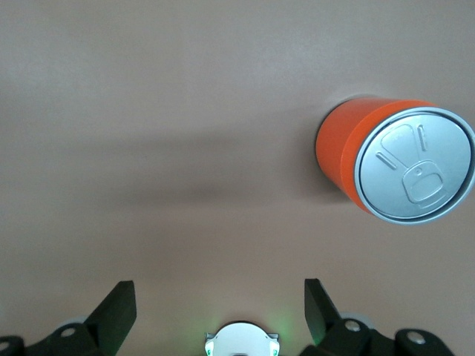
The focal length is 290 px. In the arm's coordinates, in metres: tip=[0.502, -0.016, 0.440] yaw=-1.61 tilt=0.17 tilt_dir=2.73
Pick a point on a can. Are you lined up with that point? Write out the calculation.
Can: at (398, 155)
Spot straight below the gripper: (245, 149)
Error right in the image: about 0.209 m
Error up in the image: about 0.028 m (measured in the arm's xy plane; from this camera angle, the point appears below the landing spot)
Image right, in the arm's axes = (cos(yaw), sin(yaw)) = (cos(-1.61), sin(-1.61)) = (-0.039, -0.999)
Image up, in the arm's axes = (-sin(yaw), cos(yaw)) = (0.999, -0.039)
Move = error right * image right + error up * image up = 0.209 * (-0.039, -0.999) + 0.028 * (0.999, -0.039) = (0.020, -0.210) m
Target = tip + move = (0.502, -0.016) + (0.020, -0.210) = (0.522, -0.226) m
Distance to move = sqrt(0.020^2 + (-0.210)^2) = 0.211 m
Lined up (within 0.02 m)? 0.211 >= 0.02, so no
